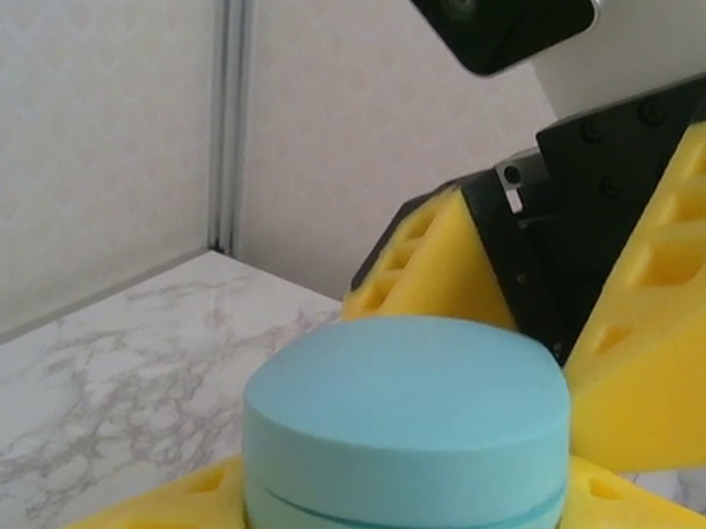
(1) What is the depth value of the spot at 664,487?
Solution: 560 millimeters or so.
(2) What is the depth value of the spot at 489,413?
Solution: 61 millimeters or so.
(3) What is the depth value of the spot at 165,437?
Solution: 540 millimeters or so.
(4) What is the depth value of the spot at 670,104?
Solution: 132 millimeters or so.
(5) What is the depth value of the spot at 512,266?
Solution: 165 millimeters or so.
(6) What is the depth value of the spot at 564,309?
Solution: 175 millimeters or so.
